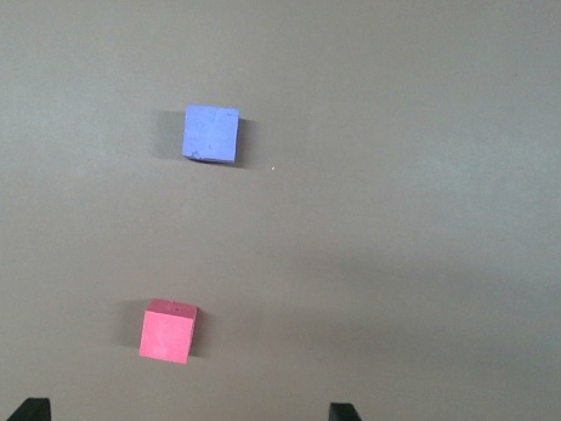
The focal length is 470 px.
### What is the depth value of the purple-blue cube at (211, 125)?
The distance between the camera and the purple-blue cube at (211, 125) comes out to 54.1 cm.

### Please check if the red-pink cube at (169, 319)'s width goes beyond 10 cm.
nope

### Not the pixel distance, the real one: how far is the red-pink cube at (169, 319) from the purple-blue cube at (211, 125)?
A string stretched from the red-pink cube at (169, 319) to the purple-blue cube at (211, 125) would measure 23.6 cm.

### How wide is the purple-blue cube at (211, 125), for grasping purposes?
The real width of the purple-blue cube at (211, 125) is roughly 5.9 cm.

